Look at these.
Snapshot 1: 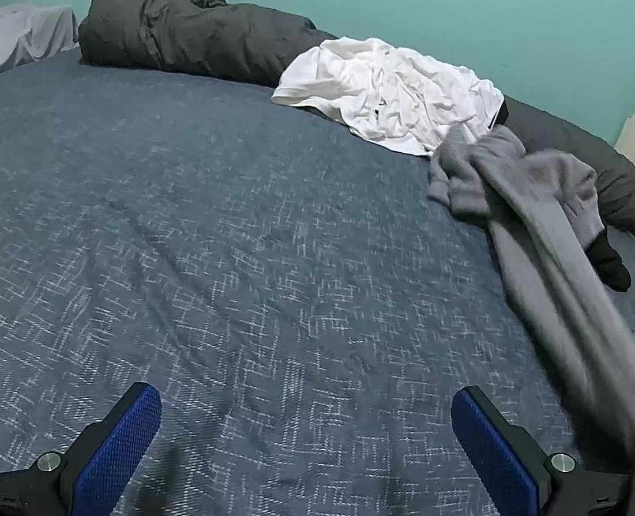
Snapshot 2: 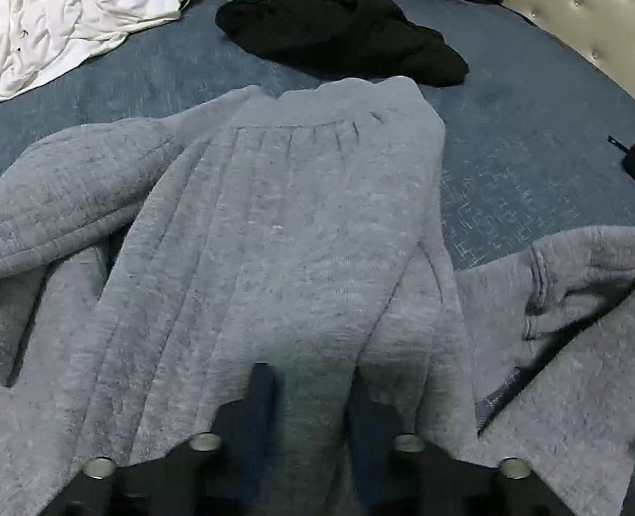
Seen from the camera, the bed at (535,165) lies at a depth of 31.2 centimetres.
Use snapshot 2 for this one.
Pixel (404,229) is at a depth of 14.1 centimetres.
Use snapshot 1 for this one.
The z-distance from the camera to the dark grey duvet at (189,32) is 61.2 centimetres.
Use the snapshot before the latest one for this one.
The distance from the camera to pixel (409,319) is 25.5 centimetres.
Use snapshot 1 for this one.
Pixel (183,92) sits 56.0 centimetres from the camera.
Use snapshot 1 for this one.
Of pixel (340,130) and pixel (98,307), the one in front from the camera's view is pixel (98,307).
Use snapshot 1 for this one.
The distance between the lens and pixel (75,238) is 21.4 centimetres.
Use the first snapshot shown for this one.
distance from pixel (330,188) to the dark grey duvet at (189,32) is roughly 54.6 centimetres
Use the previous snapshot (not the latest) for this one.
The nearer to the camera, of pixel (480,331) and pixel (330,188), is pixel (480,331).
